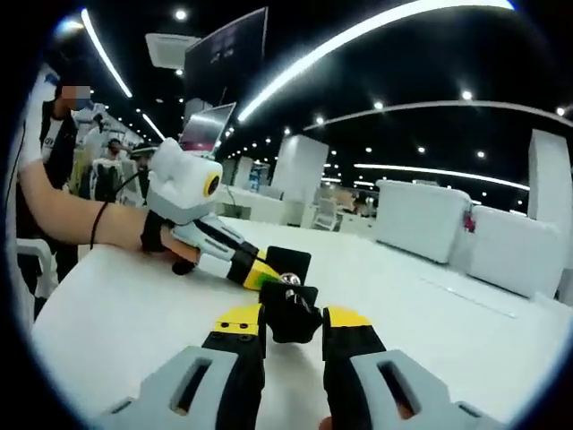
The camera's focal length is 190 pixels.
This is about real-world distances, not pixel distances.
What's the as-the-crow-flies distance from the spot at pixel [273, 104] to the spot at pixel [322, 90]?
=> Approx. 4.3 feet
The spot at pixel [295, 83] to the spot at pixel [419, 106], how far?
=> Approx. 7.4 feet
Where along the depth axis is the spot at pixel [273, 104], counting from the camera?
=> Approx. 12.4 feet
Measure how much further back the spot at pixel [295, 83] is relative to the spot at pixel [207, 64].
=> Approx. 7.5 feet
